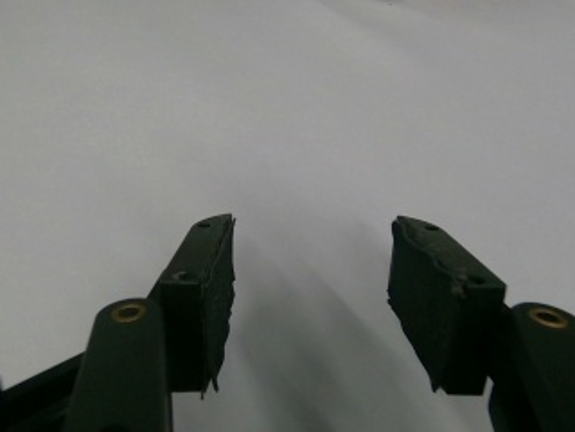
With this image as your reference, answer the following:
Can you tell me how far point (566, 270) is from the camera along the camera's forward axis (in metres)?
0.142

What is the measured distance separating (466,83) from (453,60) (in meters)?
0.018

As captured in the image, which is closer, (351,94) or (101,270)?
(101,270)

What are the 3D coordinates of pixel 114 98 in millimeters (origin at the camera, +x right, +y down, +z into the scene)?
(-73, -49, 161)

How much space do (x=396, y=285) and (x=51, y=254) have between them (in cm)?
10.5

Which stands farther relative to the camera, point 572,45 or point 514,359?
point 572,45

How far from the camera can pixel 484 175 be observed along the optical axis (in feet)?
0.531

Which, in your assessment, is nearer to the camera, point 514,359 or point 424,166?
point 514,359

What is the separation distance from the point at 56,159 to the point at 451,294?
0.457ft

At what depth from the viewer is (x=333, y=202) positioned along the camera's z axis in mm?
145

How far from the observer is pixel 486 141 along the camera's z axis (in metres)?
0.173

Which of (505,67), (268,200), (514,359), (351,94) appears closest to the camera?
(514,359)

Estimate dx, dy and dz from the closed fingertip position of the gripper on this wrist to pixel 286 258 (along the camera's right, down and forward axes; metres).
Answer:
(-0.005, 0.008, 0.018)

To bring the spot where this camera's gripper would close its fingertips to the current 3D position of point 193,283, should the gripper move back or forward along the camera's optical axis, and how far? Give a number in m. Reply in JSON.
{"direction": "back", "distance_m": 0.047}

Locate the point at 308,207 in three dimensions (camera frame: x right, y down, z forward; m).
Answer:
(0.007, -0.003, 0.143)

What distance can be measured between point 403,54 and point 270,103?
0.080m

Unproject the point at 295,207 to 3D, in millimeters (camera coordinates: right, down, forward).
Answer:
(3, -3, 142)

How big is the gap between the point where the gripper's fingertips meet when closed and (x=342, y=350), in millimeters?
35

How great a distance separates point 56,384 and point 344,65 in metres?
0.176

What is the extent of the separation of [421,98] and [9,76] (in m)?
0.182

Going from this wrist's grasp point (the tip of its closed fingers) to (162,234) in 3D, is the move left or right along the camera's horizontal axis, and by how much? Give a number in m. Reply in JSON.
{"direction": "left", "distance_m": 0.047}

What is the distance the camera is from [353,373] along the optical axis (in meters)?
0.113

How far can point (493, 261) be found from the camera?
0.139 metres

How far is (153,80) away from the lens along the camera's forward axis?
0.556 ft

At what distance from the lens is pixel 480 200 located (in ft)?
0.507

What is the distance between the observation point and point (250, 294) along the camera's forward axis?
123 mm

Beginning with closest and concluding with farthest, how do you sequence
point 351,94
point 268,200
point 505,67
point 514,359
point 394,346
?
point 514,359, point 394,346, point 268,200, point 351,94, point 505,67
